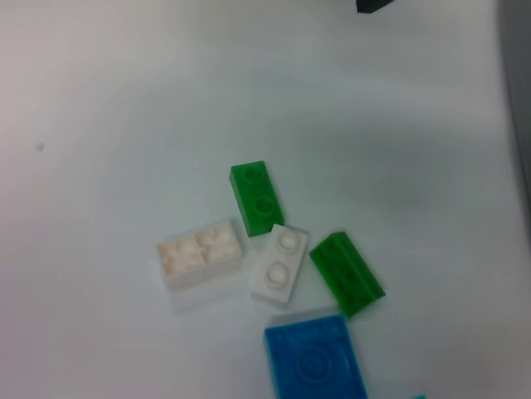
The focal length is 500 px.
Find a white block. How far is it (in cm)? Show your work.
Pixel: (202, 255)
Edges: (162, 269), (238, 242)
Apparent span = √((238 − 162)² + (269 − 242)²) = 81 px
Actual span ≈ 3.3 cm
Distance = focal length × actual span ÷ apparent span = 500 × 3.3 ÷ 81 = 20.4 cm
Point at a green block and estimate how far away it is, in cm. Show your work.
Pixel: (259, 204)
Edges: (246, 164), (267, 232)
Apparent span = √((267 − 246)² + (232 − 164)²) = 71 px
Actual span ≈ 3.3 cm
Distance = focal length × actual span ÷ apparent span = 500 × 3.3 ÷ 71 = 23.2 cm
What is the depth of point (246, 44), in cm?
26.6
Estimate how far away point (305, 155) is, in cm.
23.9
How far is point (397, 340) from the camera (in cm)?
20.4
